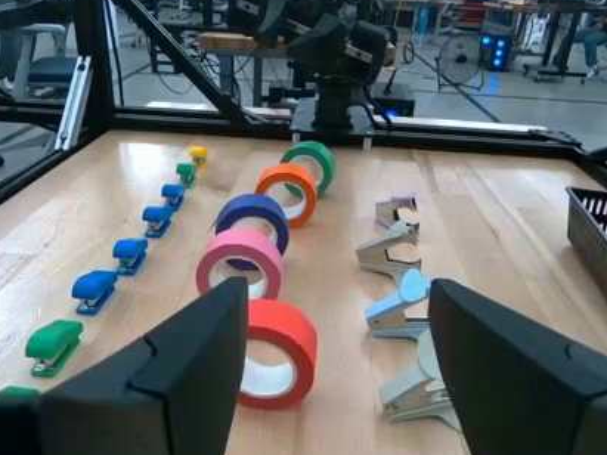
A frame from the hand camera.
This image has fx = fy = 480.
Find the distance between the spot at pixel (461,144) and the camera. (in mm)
728mm.
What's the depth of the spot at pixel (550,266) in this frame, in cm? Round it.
44cm.
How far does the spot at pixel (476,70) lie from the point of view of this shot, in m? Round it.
4.28m.
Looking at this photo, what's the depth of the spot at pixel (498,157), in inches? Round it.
28in.
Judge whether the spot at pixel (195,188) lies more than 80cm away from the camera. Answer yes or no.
No.
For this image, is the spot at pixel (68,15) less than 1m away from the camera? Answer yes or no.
Yes.
